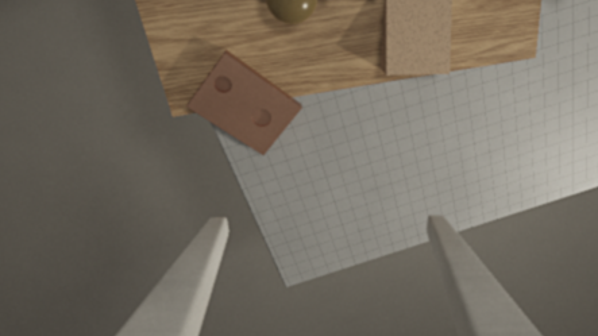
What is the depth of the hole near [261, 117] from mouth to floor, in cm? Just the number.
0.5
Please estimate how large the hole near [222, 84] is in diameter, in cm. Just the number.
1.6
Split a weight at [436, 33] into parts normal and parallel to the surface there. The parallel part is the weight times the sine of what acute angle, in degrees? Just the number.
15
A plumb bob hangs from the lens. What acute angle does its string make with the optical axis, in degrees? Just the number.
28
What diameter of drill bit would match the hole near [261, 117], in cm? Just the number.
1.8
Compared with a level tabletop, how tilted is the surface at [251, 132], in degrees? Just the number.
1
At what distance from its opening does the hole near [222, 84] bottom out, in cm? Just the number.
0.8
